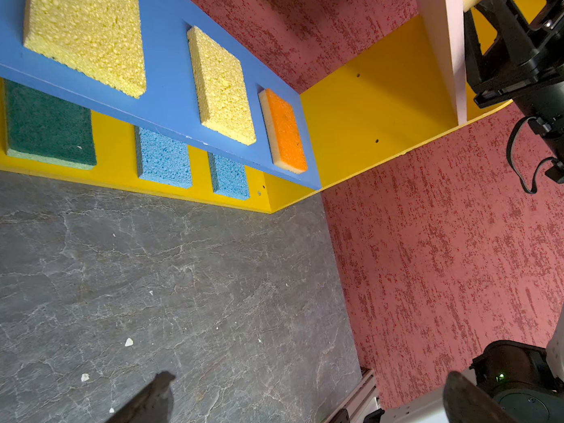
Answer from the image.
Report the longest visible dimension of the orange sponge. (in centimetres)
12.5 cm

